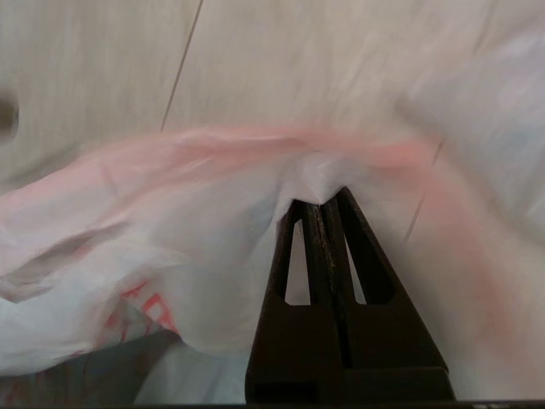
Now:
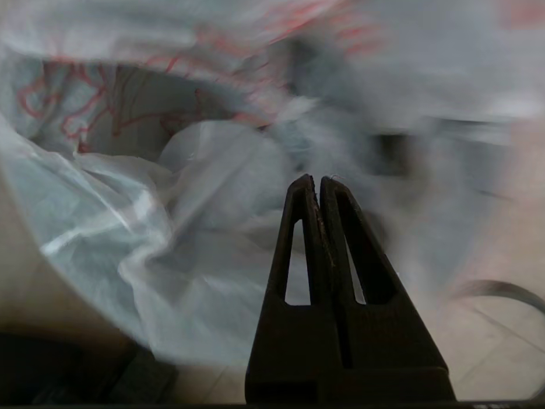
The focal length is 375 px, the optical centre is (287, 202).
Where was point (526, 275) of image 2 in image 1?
out of view
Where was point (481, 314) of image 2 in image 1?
out of view
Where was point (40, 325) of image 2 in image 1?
out of view
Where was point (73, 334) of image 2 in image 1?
out of view
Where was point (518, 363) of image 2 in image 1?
out of view
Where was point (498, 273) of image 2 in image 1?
out of view
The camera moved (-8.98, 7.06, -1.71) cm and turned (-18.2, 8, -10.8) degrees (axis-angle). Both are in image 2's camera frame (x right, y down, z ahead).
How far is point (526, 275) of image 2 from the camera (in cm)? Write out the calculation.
Same point in image 1: out of view, so can't triangulate
Depth by eye ≈ 47.9 cm
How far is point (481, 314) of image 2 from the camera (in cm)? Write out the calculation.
Same point in image 1: out of view, so can't triangulate
Depth by eye ≈ 50.4 cm
